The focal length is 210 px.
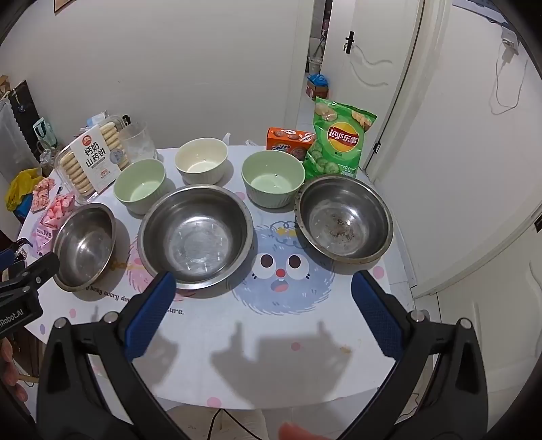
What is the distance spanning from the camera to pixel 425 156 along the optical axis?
2.994 feet

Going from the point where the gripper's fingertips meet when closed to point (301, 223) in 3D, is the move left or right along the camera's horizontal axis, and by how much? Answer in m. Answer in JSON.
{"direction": "right", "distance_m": 0.060}

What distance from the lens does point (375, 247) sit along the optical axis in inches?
12.40

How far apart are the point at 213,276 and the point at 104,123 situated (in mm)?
442

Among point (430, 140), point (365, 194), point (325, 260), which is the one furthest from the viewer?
point (430, 140)

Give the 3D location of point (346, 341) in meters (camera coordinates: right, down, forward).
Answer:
(0.131, 0.200, 0.260)

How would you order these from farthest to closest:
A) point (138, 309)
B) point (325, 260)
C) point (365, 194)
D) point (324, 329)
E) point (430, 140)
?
1. point (430, 140)
2. point (365, 194)
3. point (325, 260)
4. point (324, 329)
5. point (138, 309)

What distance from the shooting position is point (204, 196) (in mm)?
365

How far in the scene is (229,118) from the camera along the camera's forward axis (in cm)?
104.1

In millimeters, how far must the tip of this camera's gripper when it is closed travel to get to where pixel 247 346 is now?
203

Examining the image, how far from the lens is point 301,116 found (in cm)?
208.9

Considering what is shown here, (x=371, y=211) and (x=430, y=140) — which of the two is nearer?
(x=371, y=211)

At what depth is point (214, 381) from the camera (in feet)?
0.72

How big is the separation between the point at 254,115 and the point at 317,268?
0.95m

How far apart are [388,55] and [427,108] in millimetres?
460

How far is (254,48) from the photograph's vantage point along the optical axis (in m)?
0.73

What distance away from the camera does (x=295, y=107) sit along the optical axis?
3.293 ft

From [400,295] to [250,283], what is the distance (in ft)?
3.75

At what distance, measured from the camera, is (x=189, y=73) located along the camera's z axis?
0.80 m

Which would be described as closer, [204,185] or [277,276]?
[277,276]

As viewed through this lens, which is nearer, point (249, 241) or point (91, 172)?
point (249, 241)

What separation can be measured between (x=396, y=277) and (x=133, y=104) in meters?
1.84

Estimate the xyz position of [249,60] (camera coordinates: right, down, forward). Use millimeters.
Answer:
(-57, -707, 781)

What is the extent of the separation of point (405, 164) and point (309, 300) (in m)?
1.26

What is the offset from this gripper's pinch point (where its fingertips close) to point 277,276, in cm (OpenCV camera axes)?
(2.4, 6.5, 19.4)

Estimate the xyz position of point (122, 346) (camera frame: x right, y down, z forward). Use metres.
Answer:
(-0.049, 0.047, 0.049)

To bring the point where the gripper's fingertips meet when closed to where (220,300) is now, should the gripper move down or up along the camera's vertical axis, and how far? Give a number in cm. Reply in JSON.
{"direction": "down", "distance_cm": 9.8}
